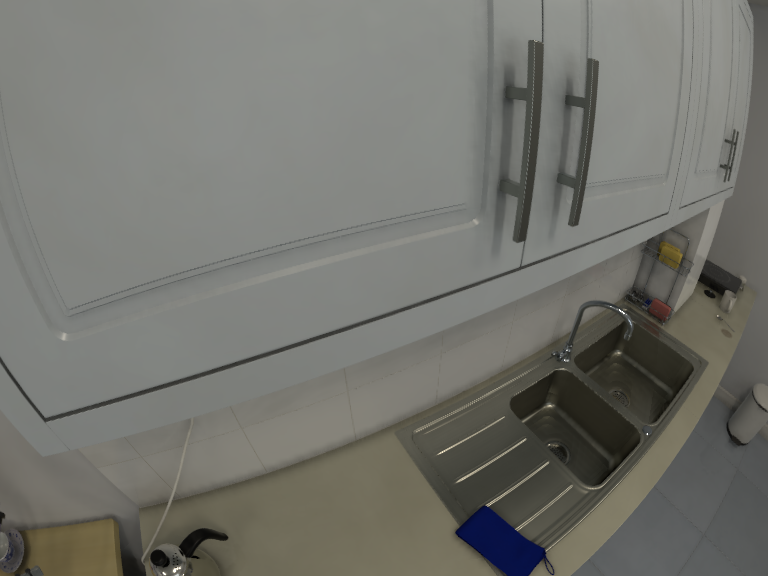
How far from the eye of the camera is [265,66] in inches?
5.69

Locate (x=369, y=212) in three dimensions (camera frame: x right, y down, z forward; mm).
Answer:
(-9, -47, 214)

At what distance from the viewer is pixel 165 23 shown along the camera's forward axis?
109 mm

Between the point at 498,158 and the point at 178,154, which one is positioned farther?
the point at 498,158

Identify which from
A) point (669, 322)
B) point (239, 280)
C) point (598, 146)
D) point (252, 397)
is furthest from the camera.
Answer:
point (669, 322)

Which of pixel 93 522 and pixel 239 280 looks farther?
pixel 93 522

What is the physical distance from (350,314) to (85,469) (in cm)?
83.3

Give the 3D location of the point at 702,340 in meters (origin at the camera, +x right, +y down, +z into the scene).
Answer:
(1.390, 0.229, 1.078)

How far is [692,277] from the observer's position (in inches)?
46.88

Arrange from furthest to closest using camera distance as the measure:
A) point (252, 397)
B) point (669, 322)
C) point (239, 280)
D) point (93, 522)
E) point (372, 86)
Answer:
1. point (669, 322)
2. point (93, 522)
3. point (252, 397)
4. point (239, 280)
5. point (372, 86)

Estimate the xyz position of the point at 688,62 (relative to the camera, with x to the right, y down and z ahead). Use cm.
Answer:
(47.5, -35.2, 31.8)

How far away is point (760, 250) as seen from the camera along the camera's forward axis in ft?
4.148

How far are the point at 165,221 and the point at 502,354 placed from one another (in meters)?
1.019

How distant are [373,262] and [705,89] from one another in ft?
2.354

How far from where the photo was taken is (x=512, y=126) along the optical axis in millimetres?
232

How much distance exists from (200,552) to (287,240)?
0.766 meters

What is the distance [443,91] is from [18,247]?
270 mm

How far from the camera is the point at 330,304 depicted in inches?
9.21

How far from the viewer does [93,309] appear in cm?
15.7

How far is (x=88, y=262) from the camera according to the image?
143 mm

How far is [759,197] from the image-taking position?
1.191m

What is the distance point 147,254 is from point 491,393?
3.334 ft

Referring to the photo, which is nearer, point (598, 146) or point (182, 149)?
point (182, 149)
